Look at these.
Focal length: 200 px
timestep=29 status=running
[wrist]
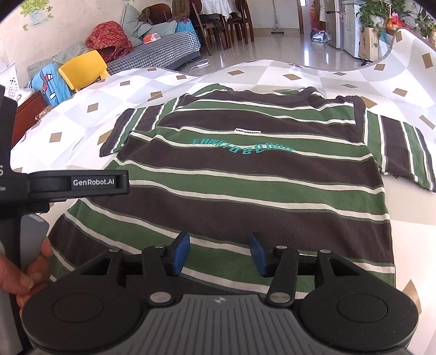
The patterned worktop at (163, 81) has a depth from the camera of 77.1 centimeters.
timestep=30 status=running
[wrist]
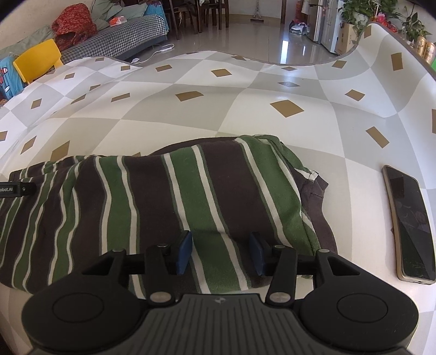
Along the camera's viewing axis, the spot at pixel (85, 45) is 83.1 centimeters out.
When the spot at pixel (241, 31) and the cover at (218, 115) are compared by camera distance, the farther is the spot at pixel (241, 31).
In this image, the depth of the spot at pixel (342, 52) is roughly 132.8 centimeters.
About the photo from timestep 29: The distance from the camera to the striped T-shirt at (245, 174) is 22.4 centimeters.
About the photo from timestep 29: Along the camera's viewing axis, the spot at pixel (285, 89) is 38.5 centimeters out.
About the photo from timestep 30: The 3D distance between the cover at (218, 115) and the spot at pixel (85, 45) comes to 129.7 centimeters.
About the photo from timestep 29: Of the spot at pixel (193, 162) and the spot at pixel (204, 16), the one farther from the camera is the spot at pixel (204, 16).
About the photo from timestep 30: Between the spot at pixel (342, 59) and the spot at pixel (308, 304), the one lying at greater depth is the spot at pixel (342, 59).
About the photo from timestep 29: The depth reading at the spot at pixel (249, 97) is 33.4 centimeters.
